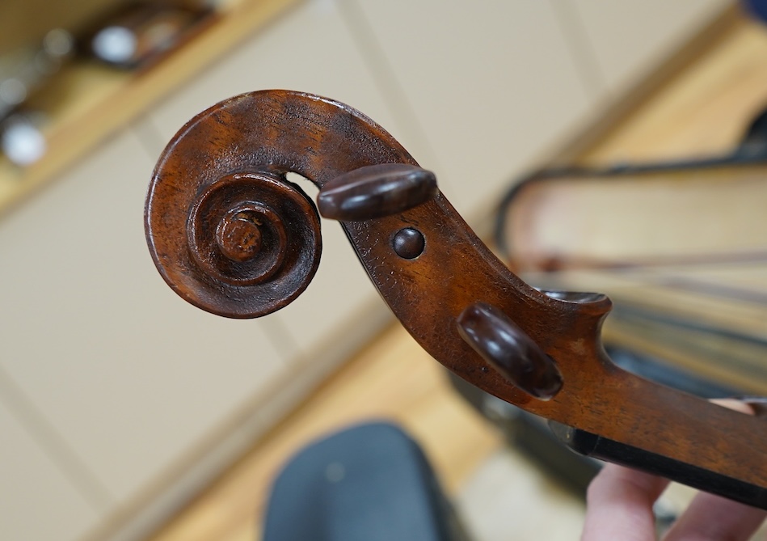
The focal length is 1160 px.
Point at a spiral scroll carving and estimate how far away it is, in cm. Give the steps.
Position in the image: (251, 197)
Endpoints: (171, 287), (336, 103)
Size in pixels = √((336 − 171)² + (287 − 103)²) = 247 px
True size ≈ 5.5 cm
Distance from the camera = focal length × true size ÷ size in pixels = 1160 × 5.5 ÷ 247 = 25.8 cm
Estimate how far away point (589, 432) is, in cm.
29.2
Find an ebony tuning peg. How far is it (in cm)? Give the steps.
Position in the image: (375, 192)
Endpoints: (317, 202), (435, 179)
Size in pixels = √((435 − 317)² + (202 − 179)²) = 120 px
True size ≈ 2.4 cm
Distance from the camera = focal length × true size ÷ size in pixels = 1160 × 2.4 ÷ 120 = 23.2 cm
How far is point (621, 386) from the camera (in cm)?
29.3
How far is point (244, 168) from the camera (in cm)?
25.9
